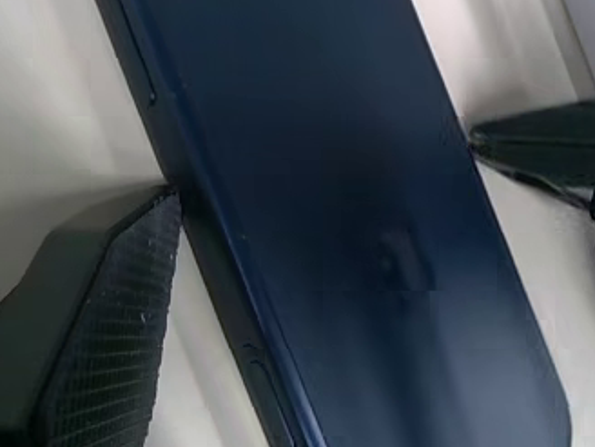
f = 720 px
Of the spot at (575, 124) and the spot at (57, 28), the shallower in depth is the spot at (57, 28).
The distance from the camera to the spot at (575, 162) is 16.4 centimeters.
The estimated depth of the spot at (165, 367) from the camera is 10.1 centimeters.
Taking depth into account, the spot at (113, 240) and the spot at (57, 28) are 3.9 centimeters apart.
